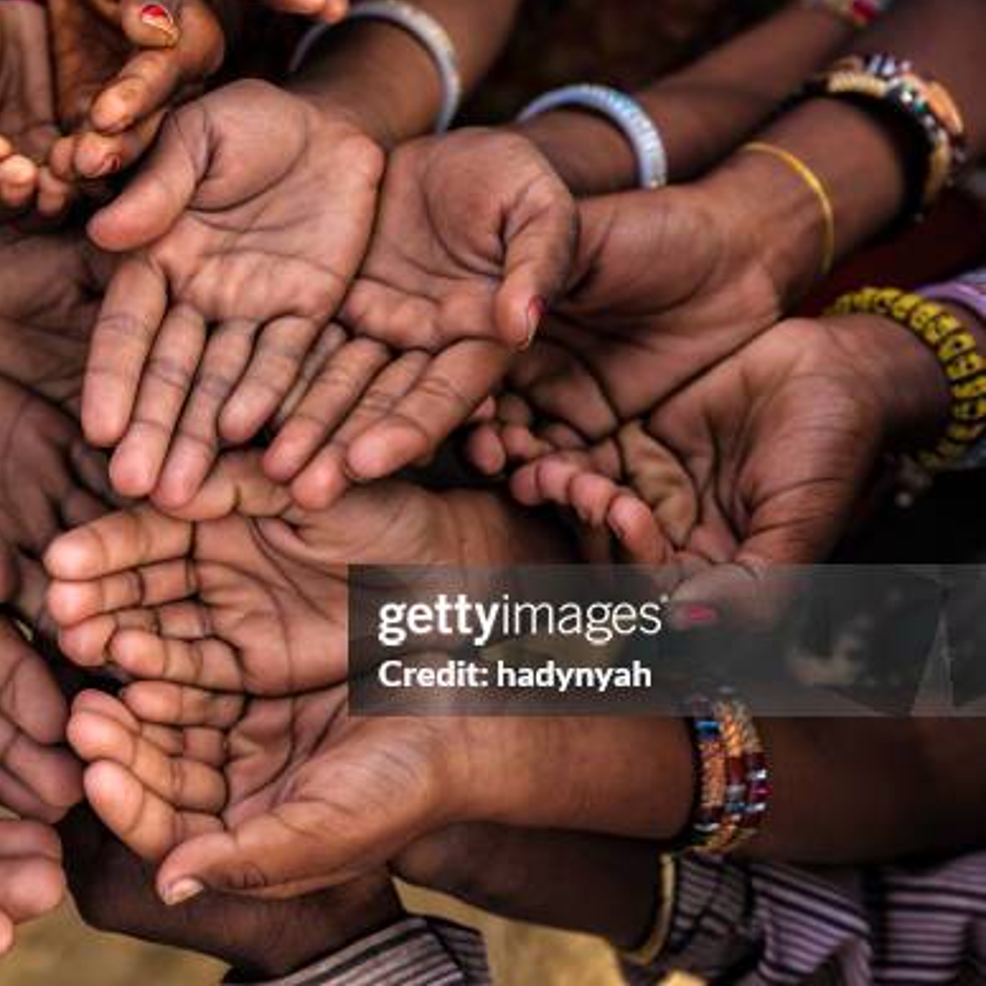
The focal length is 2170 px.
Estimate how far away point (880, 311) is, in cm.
68.1
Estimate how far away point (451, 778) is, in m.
0.580
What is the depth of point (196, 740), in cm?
60.0
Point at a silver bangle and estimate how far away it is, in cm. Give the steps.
Position in the image: (420, 34)
Edge pixels: (311, 26), (461, 74)
Span in the image = sqrt((461 - 311)**2 + (74 - 26)**2) = 157 px
True span ~ 5.4 cm
Depth = focal length * true span / span in the image = 2170 * 5.4 / 157 = 74.6 cm
